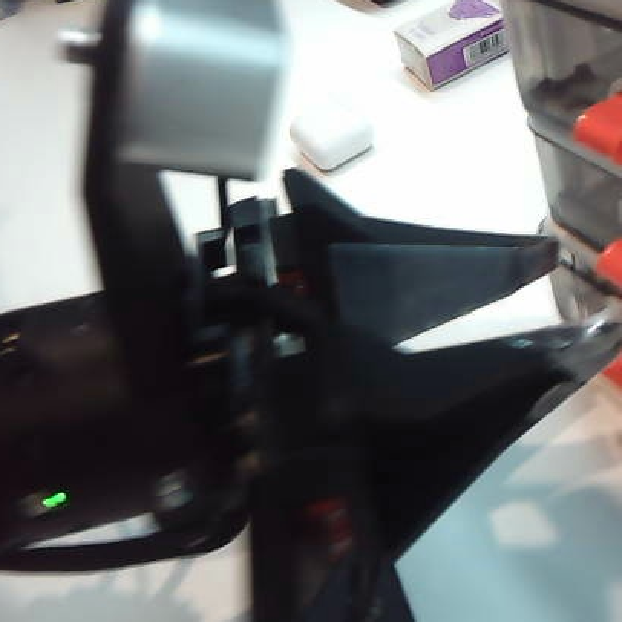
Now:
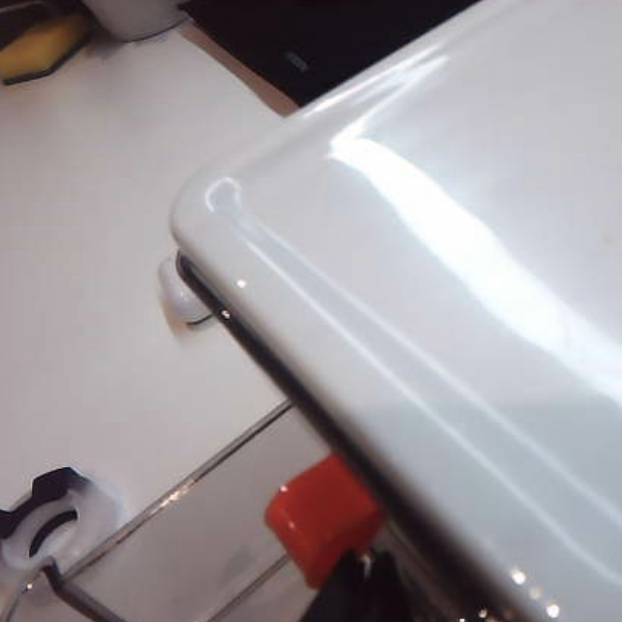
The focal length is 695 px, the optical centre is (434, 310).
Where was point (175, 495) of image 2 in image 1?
hidden
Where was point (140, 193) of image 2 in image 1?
hidden
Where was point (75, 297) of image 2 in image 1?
hidden
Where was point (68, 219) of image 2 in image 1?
hidden
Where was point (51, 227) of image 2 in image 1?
hidden
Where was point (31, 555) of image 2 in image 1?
hidden
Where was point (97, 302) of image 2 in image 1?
hidden
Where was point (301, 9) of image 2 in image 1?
out of view
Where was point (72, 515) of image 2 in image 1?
hidden
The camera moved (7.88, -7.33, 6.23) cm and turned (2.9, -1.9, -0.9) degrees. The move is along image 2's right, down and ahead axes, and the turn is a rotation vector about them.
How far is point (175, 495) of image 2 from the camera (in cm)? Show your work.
Match in image 1: hidden, so can't triangulate
Estimated depth ≈ 29.6 cm
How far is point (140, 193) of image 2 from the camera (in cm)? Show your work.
Match in image 1: hidden, so can't triangulate
Estimated depth ≈ 51.5 cm
